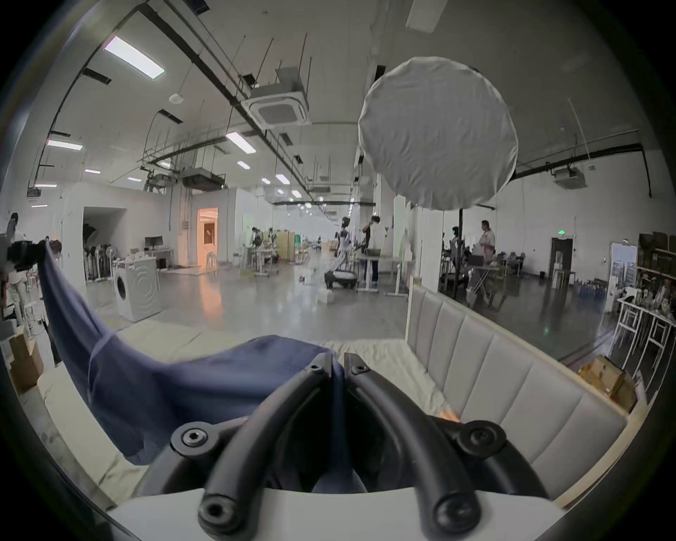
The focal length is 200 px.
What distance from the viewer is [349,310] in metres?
2.930

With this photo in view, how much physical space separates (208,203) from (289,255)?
12.734ft

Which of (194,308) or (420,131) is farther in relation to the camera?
(194,308)

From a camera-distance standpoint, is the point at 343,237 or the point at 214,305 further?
the point at 343,237

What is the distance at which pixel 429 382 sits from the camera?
660 mm

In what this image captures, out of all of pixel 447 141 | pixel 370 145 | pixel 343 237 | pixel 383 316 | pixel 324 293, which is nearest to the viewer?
pixel 447 141

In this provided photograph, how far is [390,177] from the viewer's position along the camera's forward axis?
109.6 centimetres

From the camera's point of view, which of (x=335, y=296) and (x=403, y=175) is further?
(x=335, y=296)

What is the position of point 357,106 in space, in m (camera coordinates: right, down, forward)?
(0.534, -4.619, 4.361)

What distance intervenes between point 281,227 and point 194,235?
11.803ft

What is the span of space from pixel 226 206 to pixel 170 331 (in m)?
6.805

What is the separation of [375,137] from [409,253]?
292.2 cm

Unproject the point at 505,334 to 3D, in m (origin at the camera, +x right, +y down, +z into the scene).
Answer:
(0.440, 0.167, 0.388)

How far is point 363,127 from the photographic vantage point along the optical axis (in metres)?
0.923

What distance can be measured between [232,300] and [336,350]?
2989 millimetres

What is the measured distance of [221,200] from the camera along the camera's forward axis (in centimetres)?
638.9

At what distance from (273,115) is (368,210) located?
4898 mm

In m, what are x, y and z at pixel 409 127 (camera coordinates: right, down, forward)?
(0.354, -0.713, 0.791)

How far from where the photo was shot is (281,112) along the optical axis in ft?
8.634

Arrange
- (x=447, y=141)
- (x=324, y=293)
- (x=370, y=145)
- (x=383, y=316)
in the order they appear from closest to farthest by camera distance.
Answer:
(x=447, y=141) → (x=370, y=145) → (x=383, y=316) → (x=324, y=293)

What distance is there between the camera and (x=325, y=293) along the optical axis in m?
3.323

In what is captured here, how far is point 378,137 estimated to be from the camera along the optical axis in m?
0.926

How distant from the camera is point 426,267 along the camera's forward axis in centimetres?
302.3
